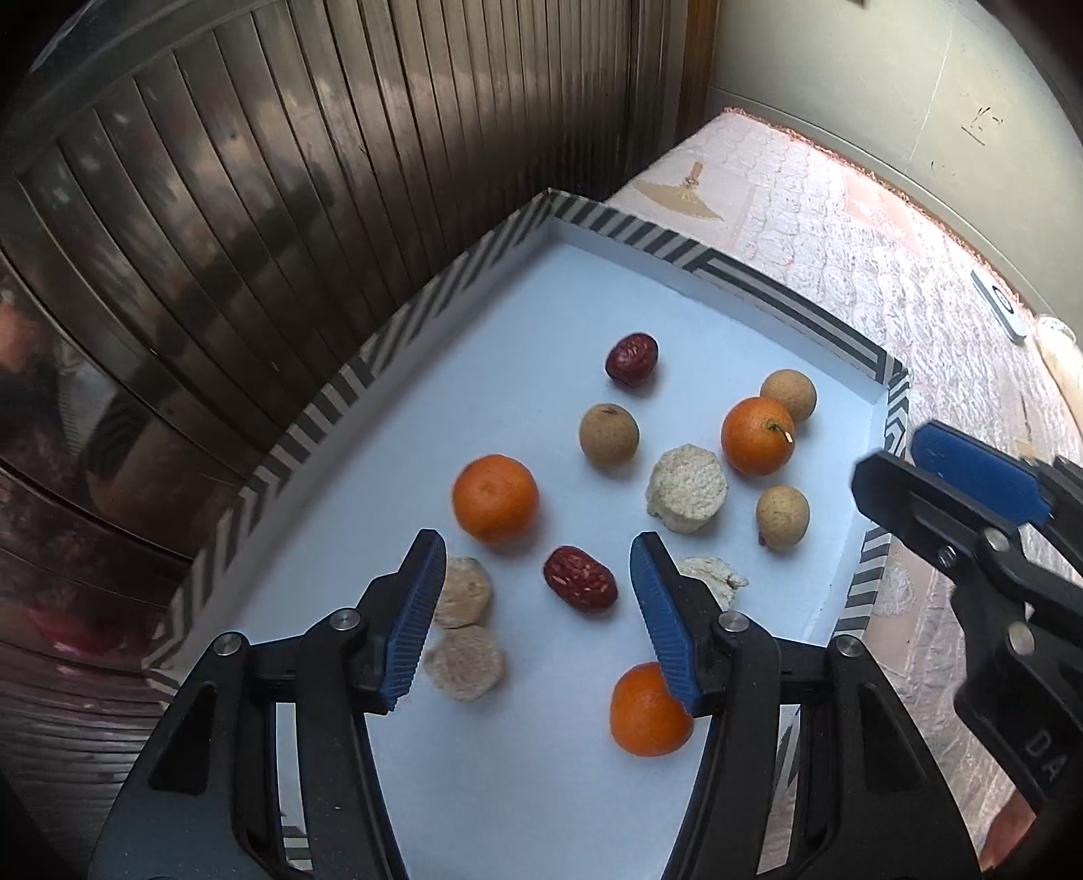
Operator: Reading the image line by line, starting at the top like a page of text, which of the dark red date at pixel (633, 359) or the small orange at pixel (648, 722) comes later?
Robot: the small orange
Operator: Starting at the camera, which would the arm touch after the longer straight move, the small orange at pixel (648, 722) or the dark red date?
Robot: the dark red date
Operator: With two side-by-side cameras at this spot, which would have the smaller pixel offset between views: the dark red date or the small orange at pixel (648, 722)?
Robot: the dark red date
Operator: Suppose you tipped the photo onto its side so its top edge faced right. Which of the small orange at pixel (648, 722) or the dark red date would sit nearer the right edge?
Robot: the dark red date
